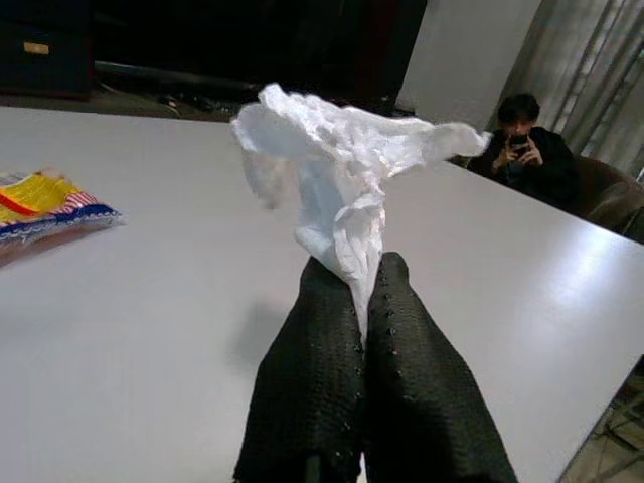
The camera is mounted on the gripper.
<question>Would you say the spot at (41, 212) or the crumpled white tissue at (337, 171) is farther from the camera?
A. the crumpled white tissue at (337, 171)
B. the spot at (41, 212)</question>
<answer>B</answer>
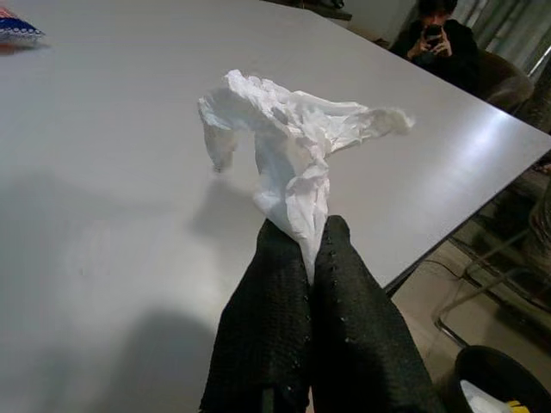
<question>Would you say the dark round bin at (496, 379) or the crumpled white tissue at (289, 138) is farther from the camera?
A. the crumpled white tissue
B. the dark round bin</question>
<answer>B</answer>
